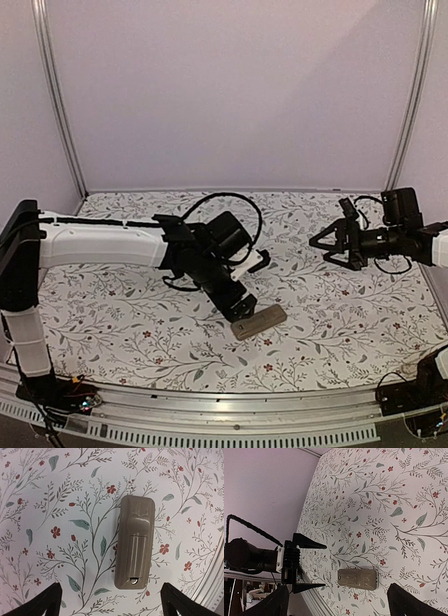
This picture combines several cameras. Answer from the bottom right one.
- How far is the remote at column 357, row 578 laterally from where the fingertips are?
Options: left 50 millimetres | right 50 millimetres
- right 50 millimetres
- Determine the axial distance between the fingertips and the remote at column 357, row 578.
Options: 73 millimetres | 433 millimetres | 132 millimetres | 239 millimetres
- 132 millimetres
